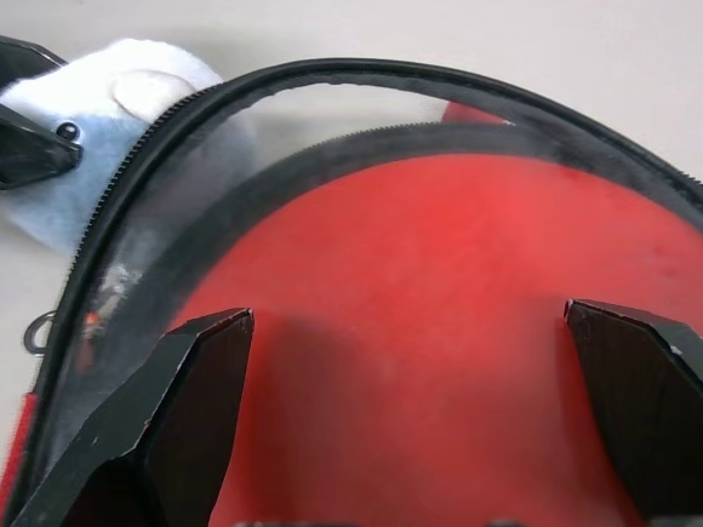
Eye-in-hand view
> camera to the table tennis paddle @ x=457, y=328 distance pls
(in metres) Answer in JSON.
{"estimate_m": 0.107}
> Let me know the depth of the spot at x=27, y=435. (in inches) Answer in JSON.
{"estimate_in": 4.1}
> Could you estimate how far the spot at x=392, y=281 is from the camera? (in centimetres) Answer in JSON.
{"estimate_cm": 11.4}
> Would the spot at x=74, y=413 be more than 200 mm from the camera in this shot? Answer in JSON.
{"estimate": false}
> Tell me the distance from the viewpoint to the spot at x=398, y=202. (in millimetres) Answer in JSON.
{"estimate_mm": 125}
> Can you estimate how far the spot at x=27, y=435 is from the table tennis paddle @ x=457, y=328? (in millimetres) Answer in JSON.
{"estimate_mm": 97}
